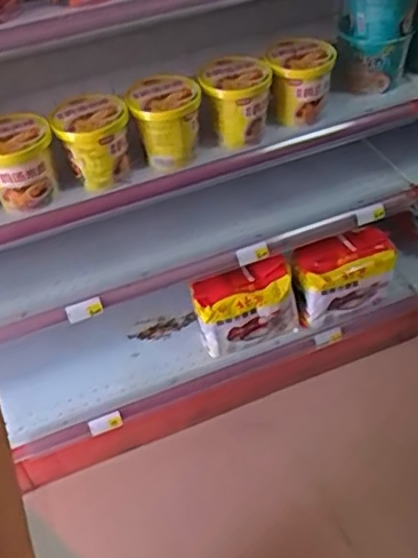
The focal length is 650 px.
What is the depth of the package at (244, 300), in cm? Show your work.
Opposite edges: (198, 322), (293, 291)
True span ≈ 19.5 cm
Span in the image = √((293 − 198)² + (322 − 291)²) = 100 px
Distance = focal length × true span / span in the image = 650 × 19.5 / 100 = 126.8 cm
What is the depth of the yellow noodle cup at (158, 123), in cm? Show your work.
Opposite edges: (162, 74), (162, 171)
True span ≈ 15.2 cm
Span in the image = 171 − 74 = 97 px
Distance = focal length × true span / span in the image = 650 × 15.2 / 97 = 101.9 cm
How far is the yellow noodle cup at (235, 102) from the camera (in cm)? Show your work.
Opposite edges: (234, 55), (234, 149)
True span ≈ 15.1 cm
Span in the image = 149 − 55 = 94 px
Distance = focal length × true span / span in the image = 650 × 15.1 / 94 = 104.4 cm
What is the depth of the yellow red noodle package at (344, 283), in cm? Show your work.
Opposite edges: (296, 291), (397, 256)
True span ≈ 21.4 cm
Span in the image = √((397 − 296)² + (291 − 256)²) = 107 px
Distance = focal length × true span / span in the image = 650 × 21.4 / 107 = 130.0 cm
